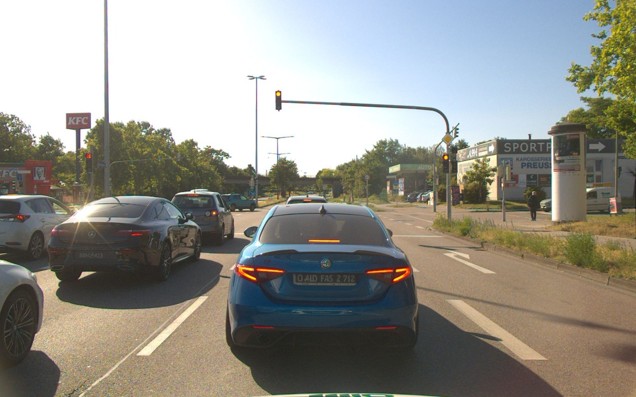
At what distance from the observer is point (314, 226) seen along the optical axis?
15.7 feet

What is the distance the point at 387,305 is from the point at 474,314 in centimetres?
298

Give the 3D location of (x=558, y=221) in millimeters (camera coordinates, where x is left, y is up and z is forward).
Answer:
(-9151, -982, 20795)

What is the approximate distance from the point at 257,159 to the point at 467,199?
23.7 metres

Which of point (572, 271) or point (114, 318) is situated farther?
point (572, 271)

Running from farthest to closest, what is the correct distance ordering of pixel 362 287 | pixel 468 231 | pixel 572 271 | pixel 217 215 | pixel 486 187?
pixel 486 187 > pixel 468 231 > pixel 217 215 > pixel 572 271 > pixel 362 287

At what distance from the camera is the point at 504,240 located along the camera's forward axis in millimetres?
16122

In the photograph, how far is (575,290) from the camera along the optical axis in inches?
358

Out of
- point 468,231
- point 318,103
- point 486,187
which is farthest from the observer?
point 486,187

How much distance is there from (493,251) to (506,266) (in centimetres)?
342

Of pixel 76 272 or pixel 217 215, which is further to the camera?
pixel 217 215

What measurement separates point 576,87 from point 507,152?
98.8ft

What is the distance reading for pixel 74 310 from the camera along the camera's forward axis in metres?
7.08

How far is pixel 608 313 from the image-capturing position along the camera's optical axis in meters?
7.25

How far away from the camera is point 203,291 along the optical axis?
834 centimetres

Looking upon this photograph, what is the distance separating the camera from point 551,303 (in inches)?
311

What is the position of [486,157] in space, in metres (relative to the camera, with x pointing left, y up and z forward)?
(-16.26, 3.53, 53.31)

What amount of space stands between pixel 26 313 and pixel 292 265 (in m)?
2.50

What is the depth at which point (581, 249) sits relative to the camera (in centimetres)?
1112

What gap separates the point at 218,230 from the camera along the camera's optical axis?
51.6ft

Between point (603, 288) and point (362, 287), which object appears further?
point (603, 288)

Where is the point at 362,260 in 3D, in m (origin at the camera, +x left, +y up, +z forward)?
(-0.34, -0.54, 4.61)

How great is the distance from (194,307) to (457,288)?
14.3 feet
